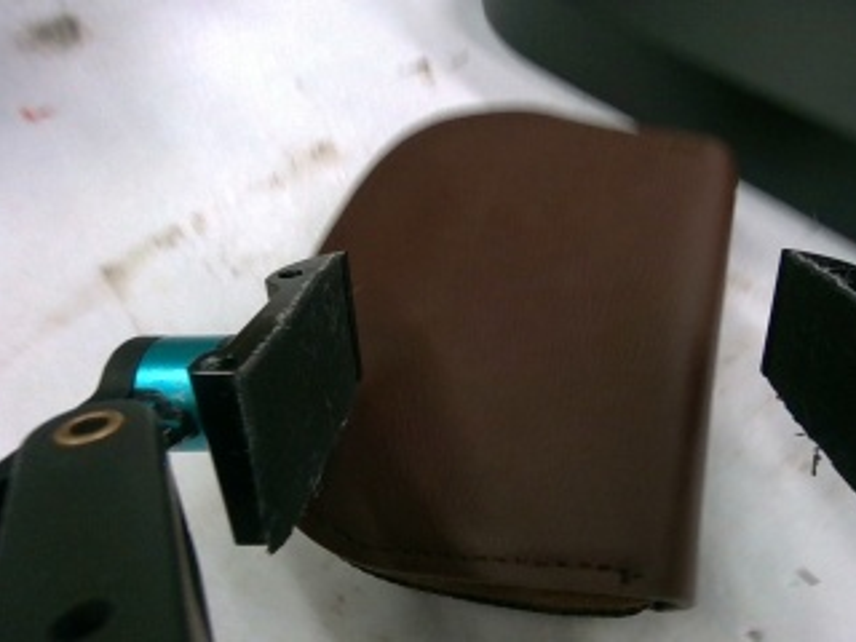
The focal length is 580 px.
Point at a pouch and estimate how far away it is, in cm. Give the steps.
Pixel: (539, 333)
Edges: (360, 342), (709, 378)
Size in the image = √((709 − 360)² + (378 − 342)²) = 351 px
Real size ≈ 6.1 cm
Distance = focal length × real size / size in the image = 580 × 6.1 / 351 = 10.1 cm
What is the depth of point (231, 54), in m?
0.218
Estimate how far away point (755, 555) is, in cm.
11.1
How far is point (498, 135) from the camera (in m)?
0.139
